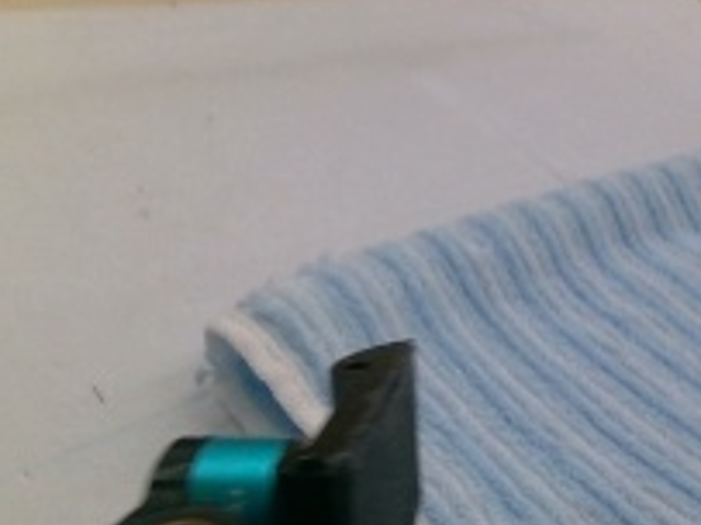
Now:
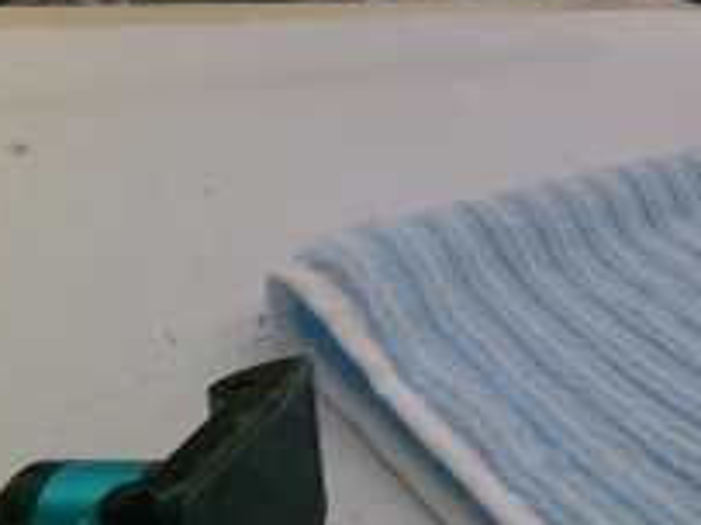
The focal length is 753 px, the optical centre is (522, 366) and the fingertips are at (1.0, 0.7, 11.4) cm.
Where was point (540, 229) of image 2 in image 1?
[508, 258]
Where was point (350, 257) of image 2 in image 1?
[298, 306]
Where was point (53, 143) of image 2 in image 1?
out of view
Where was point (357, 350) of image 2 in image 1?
[304, 419]
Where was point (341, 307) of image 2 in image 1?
[287, 368]
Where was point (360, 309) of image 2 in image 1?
[309, 369]
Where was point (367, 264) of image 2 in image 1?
[317, 313]
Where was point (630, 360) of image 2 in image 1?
[604, 409]
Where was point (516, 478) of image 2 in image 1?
out of view
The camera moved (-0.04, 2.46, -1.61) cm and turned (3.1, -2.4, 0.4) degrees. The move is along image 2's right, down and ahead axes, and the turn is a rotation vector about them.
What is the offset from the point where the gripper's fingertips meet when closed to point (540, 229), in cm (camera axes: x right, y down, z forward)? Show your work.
Match in image 1: (508, 258)
Lens distortion: small
With the camera's turn undone = (508, 258) rotated by (-3.1, 2.4, -0.4) degrees = (539, 299)
Parallax in y = 299 - 229 = 70 px
Pixels from centre = 299 - 366 = -67 px
Depth = (focal length · move down - pixels from centre · move ahead) / parallax = (753 · 2.46 - (-67) · (-1.61)) / 70 = (1852.38 - 107.87) / 70 = 1744.51 / 70 = 24.9 cm
Right of the camera = (x - centre x) · depth / focal length = (540 - 522) · 24.9 / 753 = 0.6 cm
Down from the camera = (y - centre y) · depth / focal length = (229 - 366) · 24.9 / 753 = -4.5 cm
Offset = (right, down, depth) - fingertips = (0.6, -4.5, 24.9) - (1.0, 0.7, 11.4) = (-0.4, -5.2, 13.5) cm
Would the fingertips close on that exact spot? no
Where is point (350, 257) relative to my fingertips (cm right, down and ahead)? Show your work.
Match in image 1: (298, 306)
Lens distortion: small
With the camera's turn undone = (298, 306) rotated by (-3.1, 2.4, -0.4) degrees = (332, 349)
Parallax in y = 349 - 257 = 92 px
Pixels from centre = 349 - 366 = -17 px
Depth = (focal length · move down - pixels from centre · move ahead) / parallax = (753 · 2.46 - (-17) · (-1.61)) / 92 = (1852.38 - 27.37) / 92 = 1825.01 / 92 = 19.8 cm
Right of the camera = (x - centre x) · depth / focal length = (350 - 522) · 19.8 / 753 = -4.5 cm
Down from the camera = (y - centre y) · depth / focal length = (257 - 366) · 19.8 / 753 = -2.9 cm
Offset = (right, down, depth) - fingertips = (-4.5, -2.9, 19.8) - (1.0, 0.7, 11.4) = (-5.5, -3.6, 8.4) cm
Would the fingertips close on that exact spot? no
